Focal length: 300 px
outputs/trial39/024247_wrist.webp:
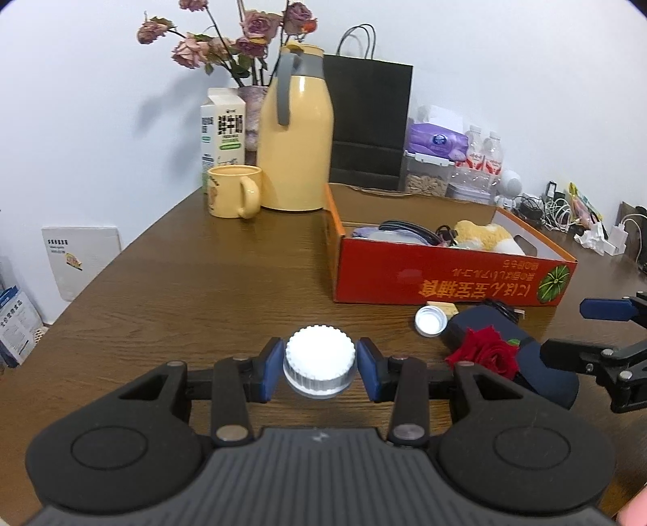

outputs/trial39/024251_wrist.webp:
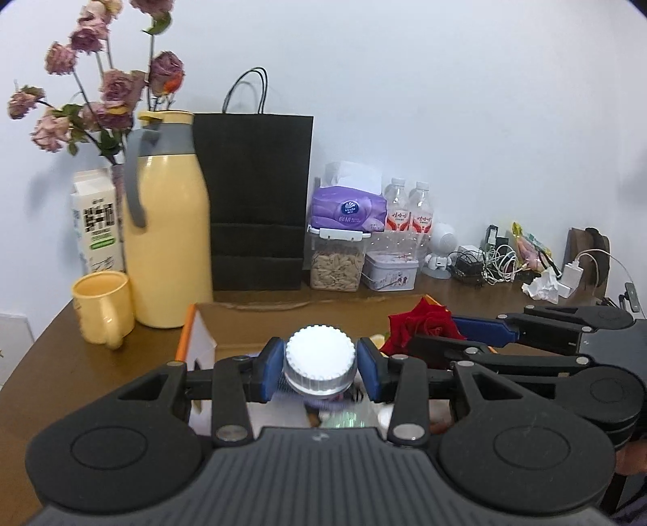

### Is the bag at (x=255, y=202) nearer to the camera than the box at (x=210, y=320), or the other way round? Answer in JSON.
{"value": "box"}

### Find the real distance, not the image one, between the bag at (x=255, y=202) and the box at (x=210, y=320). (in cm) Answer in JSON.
{"value_cm": 24.5}

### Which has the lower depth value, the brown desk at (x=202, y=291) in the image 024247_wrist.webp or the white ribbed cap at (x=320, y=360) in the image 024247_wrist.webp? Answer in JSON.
{"value": "white ribbed cap"}

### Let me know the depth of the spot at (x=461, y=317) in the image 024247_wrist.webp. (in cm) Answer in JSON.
{"value_cm": 25.7}

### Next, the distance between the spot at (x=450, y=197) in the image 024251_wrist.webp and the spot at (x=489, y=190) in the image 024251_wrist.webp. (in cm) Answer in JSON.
{"value_cm": 14.6}

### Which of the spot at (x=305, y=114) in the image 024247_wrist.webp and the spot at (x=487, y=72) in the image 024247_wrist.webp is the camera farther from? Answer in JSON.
{"value": "spot at (x=487, y=72) in the image 024247_wrist.webp"}

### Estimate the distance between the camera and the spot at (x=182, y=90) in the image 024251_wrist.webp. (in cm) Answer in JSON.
{"value_cm": 49.9}

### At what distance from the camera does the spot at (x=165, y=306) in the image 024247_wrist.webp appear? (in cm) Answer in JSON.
{"value_cm": 27.2}

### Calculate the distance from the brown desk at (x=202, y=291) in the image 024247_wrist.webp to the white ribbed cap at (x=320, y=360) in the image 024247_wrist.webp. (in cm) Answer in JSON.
{"value_cm": 20.3}

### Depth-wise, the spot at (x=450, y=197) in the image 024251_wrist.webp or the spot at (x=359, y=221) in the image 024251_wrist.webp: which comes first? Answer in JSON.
{"value": "spot at (x=359, y=221) in the image 024251_wrist.webp"}

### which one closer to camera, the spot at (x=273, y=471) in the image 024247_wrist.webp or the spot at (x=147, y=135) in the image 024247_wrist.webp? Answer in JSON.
{"value": "spot at (x=273, y=471) in the image 024247_wrist.webp"}

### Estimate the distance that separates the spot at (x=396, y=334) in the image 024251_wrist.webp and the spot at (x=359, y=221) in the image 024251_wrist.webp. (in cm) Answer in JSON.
{"value_cm": 37.1}

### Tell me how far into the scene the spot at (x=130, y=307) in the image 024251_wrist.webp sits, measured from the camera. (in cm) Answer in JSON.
{"value_cm": 38.2}

